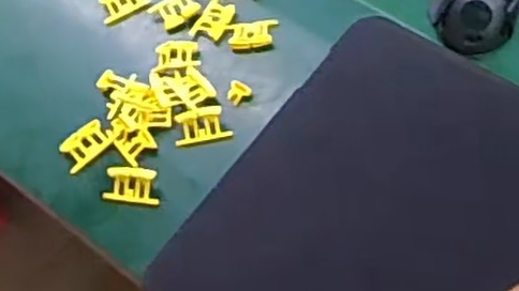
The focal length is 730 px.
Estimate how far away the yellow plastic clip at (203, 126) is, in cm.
59.3
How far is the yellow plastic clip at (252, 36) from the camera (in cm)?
63.3
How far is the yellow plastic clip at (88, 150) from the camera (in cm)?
59.0
